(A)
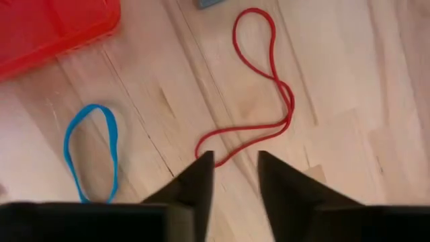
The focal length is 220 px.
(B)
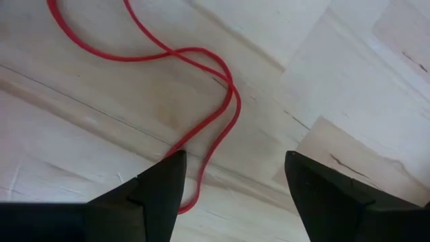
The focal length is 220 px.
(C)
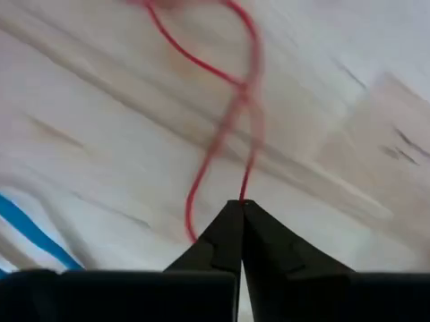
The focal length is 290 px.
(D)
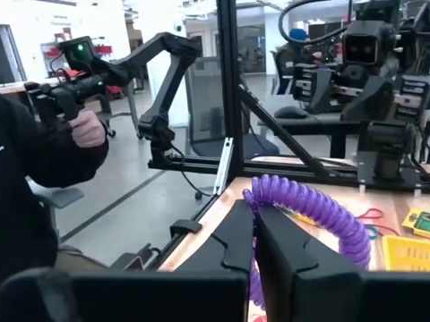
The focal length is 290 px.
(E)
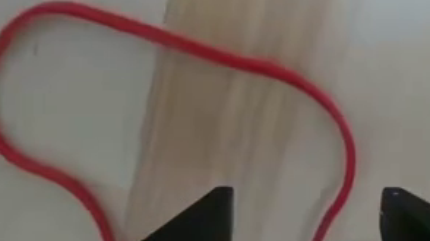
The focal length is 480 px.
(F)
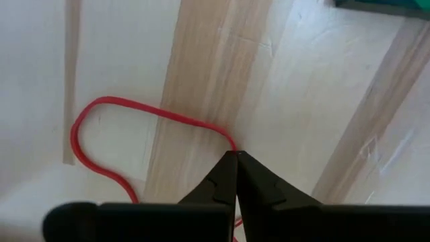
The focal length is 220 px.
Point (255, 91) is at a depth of 0.10 m.
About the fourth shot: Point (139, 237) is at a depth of 2.05 m.
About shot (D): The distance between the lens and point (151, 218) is 2.28 m.
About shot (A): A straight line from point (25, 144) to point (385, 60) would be 0.27 m long.
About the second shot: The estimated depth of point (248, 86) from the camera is 0.10 m.
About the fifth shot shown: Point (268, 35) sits 0.11 m from the camera.
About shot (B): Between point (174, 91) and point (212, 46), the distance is 0.03 m.
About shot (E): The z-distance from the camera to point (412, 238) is 0.08 m.
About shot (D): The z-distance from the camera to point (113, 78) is 0.62 m.
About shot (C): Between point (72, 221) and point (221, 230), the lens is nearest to point (221, 230).
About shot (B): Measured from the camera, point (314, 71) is 0.11 m away.
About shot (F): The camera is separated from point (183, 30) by 0.09 m.
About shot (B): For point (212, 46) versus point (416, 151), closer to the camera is point (212, 46).
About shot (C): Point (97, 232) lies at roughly 0.13 m from the camera.
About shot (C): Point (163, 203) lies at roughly 0.13 m from the camera.
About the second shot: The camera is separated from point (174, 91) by 0.10 m.
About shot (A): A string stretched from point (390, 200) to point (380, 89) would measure 0.10 m.
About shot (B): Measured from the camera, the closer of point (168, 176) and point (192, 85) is point (168, 176).
